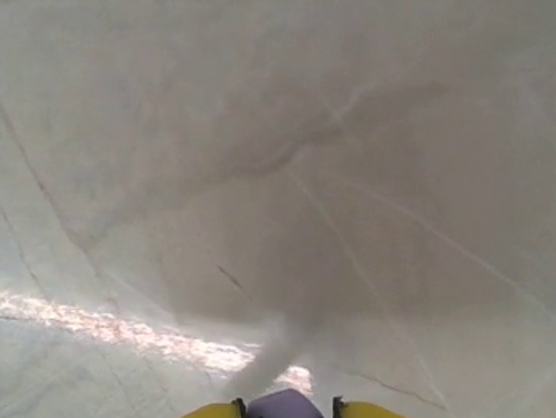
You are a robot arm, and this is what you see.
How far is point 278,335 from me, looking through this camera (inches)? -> 4
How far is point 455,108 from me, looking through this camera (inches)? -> 4
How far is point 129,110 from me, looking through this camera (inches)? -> 4
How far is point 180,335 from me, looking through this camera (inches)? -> 4
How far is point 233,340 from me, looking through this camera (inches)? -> 4
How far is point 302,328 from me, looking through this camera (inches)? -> 4
